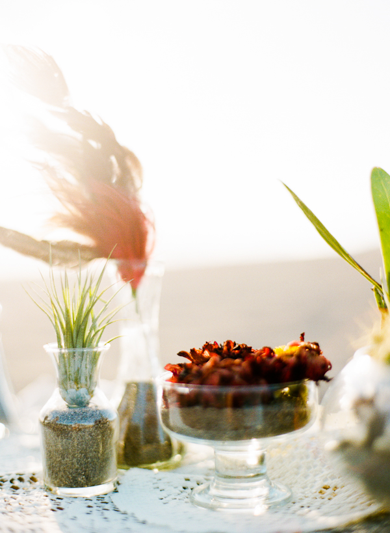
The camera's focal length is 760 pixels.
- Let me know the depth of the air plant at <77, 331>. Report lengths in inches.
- 23.0 in
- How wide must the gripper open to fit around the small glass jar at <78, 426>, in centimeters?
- 5.9 cm
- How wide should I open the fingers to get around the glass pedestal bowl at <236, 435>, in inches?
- 4.7 in
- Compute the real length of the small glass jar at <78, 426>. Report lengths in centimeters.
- 10.9 cm
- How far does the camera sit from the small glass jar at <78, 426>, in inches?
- 22.0 in
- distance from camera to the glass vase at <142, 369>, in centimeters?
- 63.6 cm
